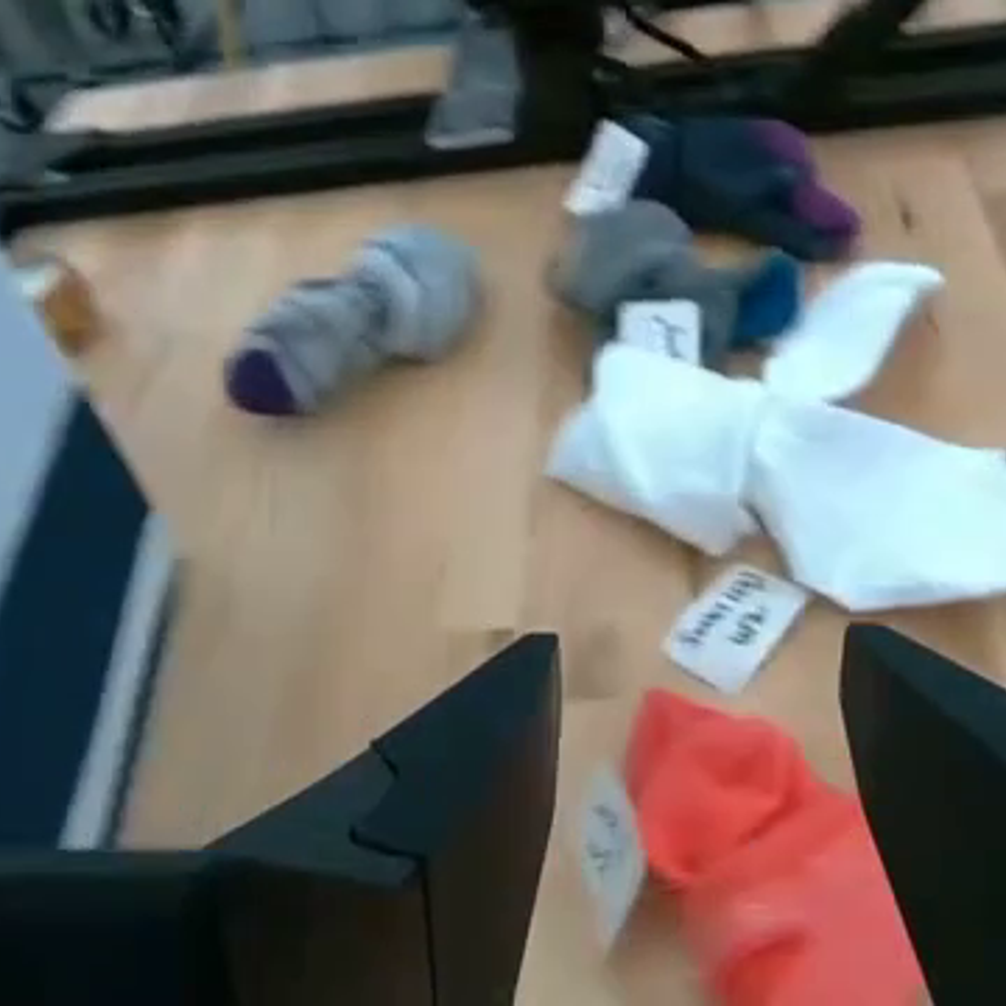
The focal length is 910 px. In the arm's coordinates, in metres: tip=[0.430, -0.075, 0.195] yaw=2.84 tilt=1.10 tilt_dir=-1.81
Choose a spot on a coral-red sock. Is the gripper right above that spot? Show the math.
Coral-red sock: at (761, 853)
Going straight down, the gripper lands: below the image
Error right in the image ≈ 0.006 m
Error up in the image ≈ 0.038 m
Image right, in the arm's axes = (cos(yaw), sin(yaw)) = (cos(2.84), sin(2.84)) = (-0.955, 0.297)
Image up, in the arm's axes = (-sin(yaw), cos(yaw)) = (-0.297, -0.955)
Move = error right · image right + error up · image up = 0.006 · (-0.955, 0.297) + 0.038 · (-0.297, -0.955) = (-0.017, -0.035) m
Goal = tip + move = (0.430, -0.075) + (-0.017, -0.035) = (0.413, -0.110) m
Length of the move = √((-0.017)² + (-0.035)²) = 0.039 m
Lined up (within 0.02 m)? 0.039 ≥ 0.02, so no
